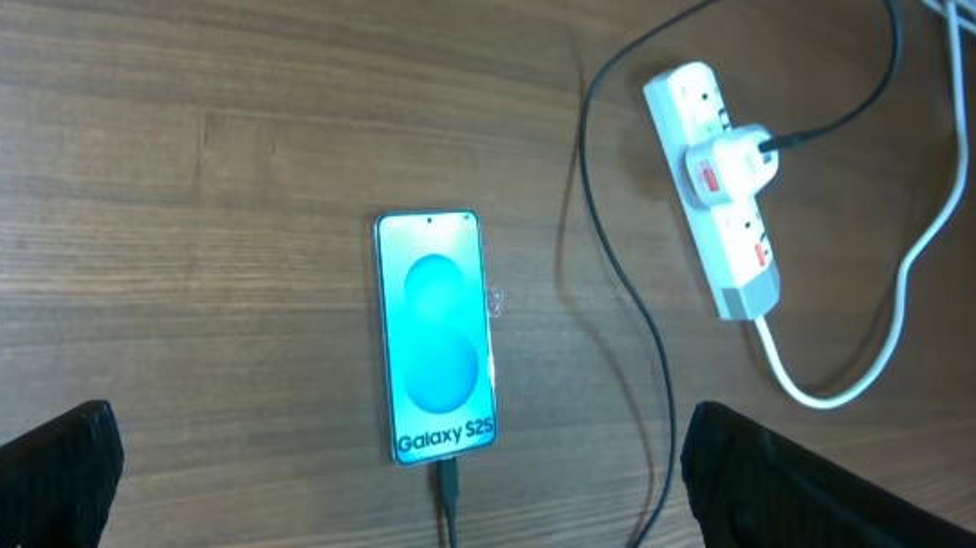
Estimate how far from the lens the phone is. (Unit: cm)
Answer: Depth: 35.5cm.
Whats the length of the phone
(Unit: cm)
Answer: 14.5cm.
